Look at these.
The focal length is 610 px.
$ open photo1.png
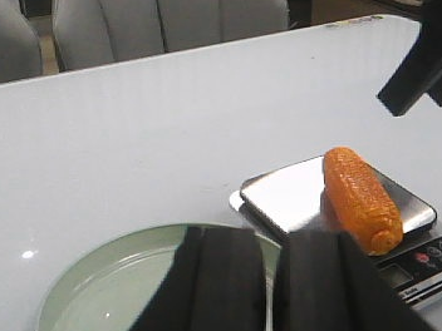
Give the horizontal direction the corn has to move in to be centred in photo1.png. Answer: left
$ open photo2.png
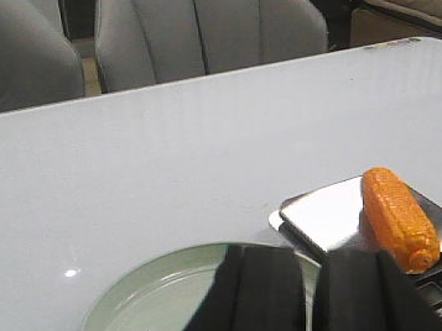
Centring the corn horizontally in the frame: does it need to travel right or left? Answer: left
